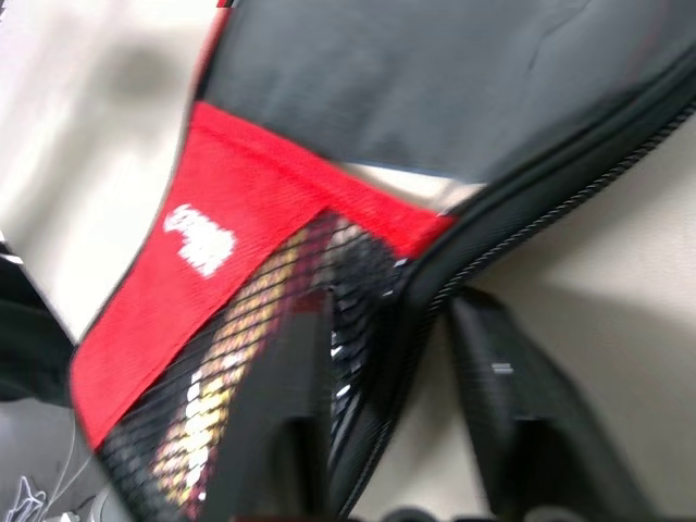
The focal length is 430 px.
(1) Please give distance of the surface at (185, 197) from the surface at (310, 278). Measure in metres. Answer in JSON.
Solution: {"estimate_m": 0.064}
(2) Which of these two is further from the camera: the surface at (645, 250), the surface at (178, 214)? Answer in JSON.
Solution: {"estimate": "surface at (178, 214)"}
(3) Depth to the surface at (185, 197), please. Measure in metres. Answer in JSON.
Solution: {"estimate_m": 0.145}
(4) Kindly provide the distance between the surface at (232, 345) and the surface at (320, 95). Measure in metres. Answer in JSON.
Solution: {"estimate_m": 0.087}
